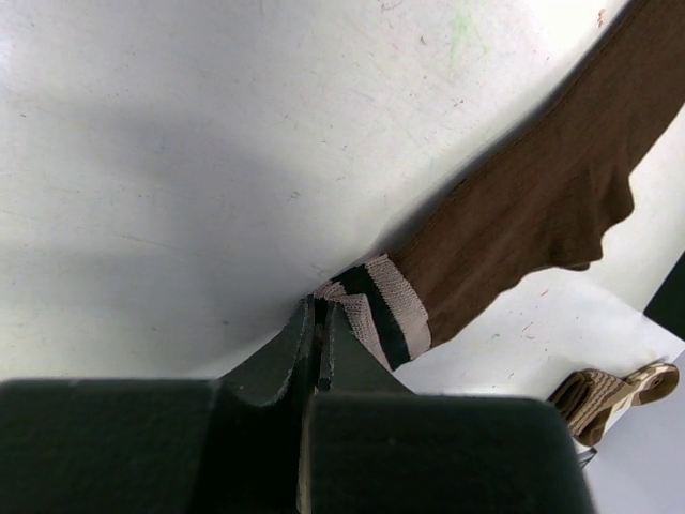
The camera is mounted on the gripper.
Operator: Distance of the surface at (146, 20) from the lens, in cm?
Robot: ~8.3 cm
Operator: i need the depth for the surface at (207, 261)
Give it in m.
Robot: ~0.121 m
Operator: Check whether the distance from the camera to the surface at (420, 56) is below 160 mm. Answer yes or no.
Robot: Yes
